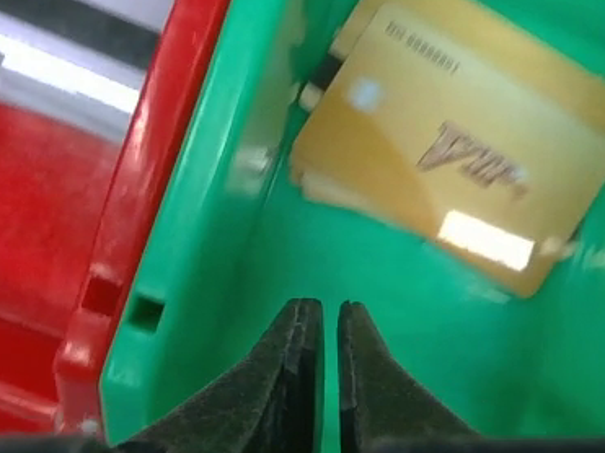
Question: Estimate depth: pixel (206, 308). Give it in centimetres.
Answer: 18.1 cm.

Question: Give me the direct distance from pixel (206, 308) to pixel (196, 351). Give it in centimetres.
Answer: 1.2 cm.

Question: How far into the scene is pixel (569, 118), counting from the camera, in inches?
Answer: 8.3 in.

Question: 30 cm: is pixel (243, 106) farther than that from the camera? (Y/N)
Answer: N.

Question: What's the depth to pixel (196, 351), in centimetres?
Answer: 18.3 cm.

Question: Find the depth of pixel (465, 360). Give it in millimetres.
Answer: 215 mm.

